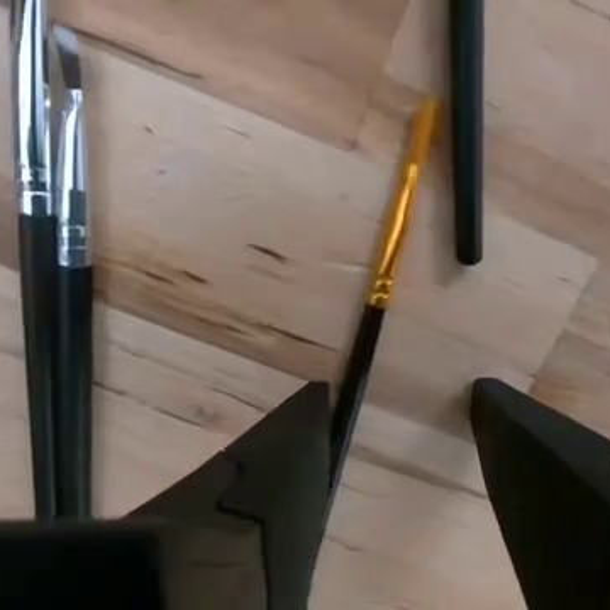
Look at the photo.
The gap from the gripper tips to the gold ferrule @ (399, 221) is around 3.7cm.
